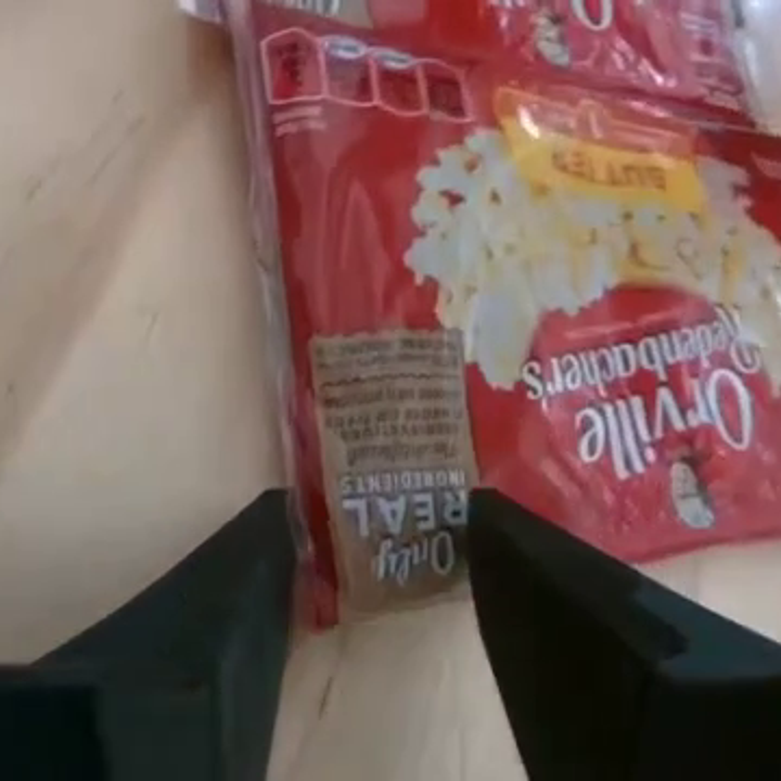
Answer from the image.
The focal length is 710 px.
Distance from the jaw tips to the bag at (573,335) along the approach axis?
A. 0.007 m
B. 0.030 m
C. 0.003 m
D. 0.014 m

B.

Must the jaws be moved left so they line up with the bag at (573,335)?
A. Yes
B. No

B.

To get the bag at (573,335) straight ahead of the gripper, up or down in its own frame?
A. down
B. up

B.

